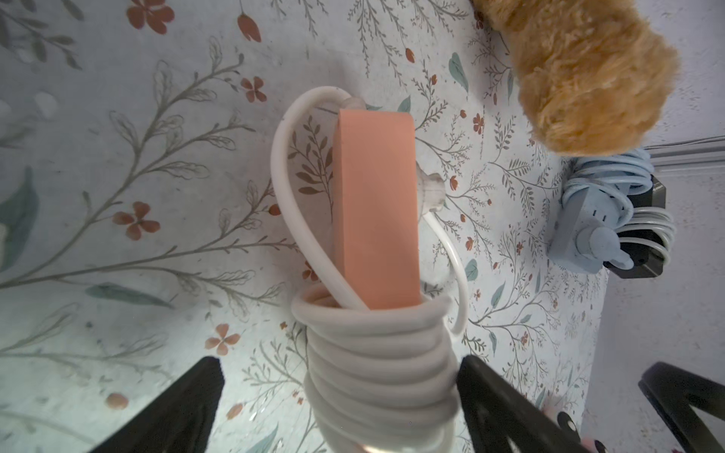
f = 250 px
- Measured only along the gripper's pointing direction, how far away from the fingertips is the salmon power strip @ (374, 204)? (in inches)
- 1.3 in
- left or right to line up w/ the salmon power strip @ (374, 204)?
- Right
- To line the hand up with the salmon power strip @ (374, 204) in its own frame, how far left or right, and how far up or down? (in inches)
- Right by 0.5 in, up by 1.9 in
